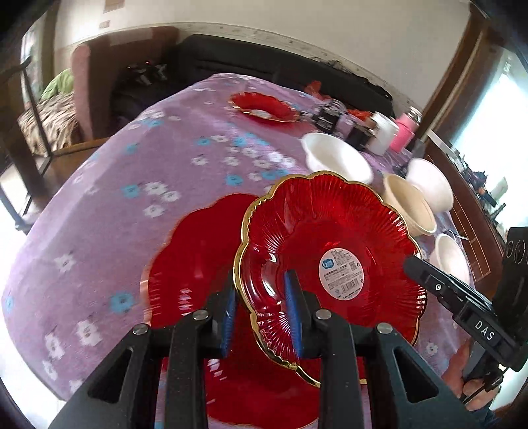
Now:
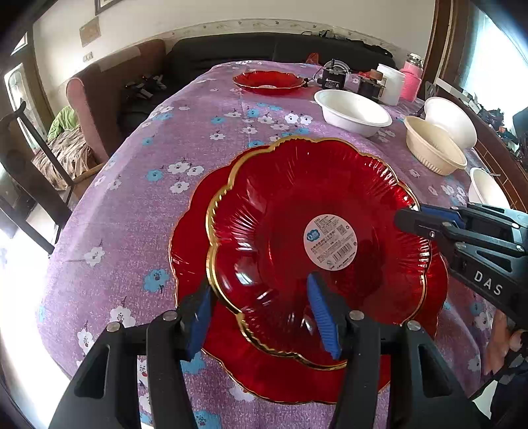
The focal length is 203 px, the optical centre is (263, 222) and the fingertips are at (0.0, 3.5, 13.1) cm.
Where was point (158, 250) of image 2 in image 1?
[126, 274]
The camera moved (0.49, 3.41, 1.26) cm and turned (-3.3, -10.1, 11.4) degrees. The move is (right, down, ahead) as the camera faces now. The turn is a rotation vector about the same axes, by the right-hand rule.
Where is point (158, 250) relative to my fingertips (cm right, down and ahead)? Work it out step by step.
Match in image 1: (126, 274)
Lens distortion: too large to triangulate
Estimated depth ≈ 15.7 cm
Right of the camera ≈ -9.0 cm
Down from the camera ≈ 2.4 cm
Offset = (right, down, depth) − fingertips = (-9.0, 2.4, 15.7) − (0.0, 3.5, 13.1) = (-9.0, -1.1, 2.6) cm
Would closing now pinch that exact spot? no
